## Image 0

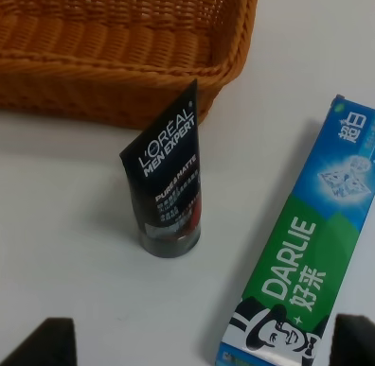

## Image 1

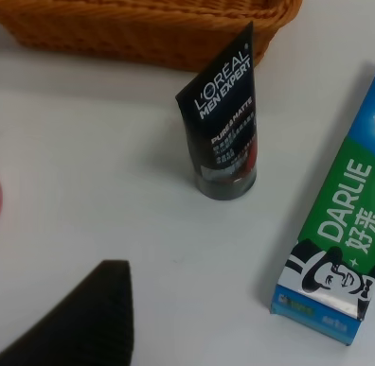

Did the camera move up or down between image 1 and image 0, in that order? up
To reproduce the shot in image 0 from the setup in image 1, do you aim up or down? up
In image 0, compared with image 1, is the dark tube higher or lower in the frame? lower
